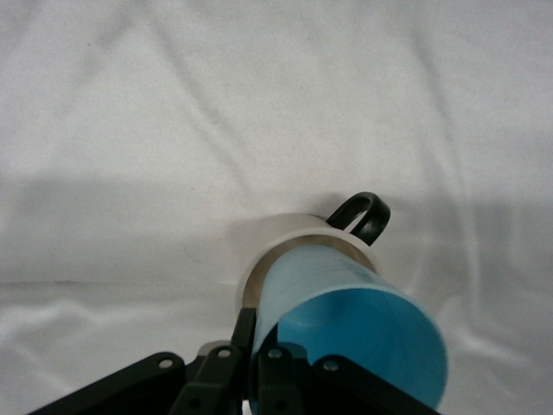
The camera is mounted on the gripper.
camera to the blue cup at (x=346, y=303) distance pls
20.3 cm
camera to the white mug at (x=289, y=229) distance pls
21.2 cm
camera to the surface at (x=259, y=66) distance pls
26.2 cm
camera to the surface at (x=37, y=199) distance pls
26.2 cm
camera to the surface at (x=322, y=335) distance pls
19.7 cm
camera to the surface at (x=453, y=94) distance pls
27.9 cm
